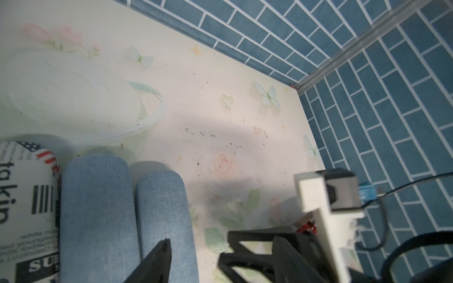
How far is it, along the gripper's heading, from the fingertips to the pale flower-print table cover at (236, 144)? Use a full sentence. The axial distance from the jaws to the pale flower-print table cover at (236, 144) is 0.254 metres.
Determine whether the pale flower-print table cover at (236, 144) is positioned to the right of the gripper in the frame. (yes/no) Yes.
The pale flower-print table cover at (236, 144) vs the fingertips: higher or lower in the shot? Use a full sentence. The pale flower-print table cover at (236, 144) is higher in the shot.
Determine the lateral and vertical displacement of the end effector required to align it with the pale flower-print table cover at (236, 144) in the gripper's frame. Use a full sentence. The sideways and vertical offset from the gripper's axis to the pale flower-print table cover at (236, 144) is 0.033 metres right and 0.060 metres down.
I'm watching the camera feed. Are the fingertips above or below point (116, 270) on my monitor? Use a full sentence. The fingertips appear above point (116, 270) in the image.
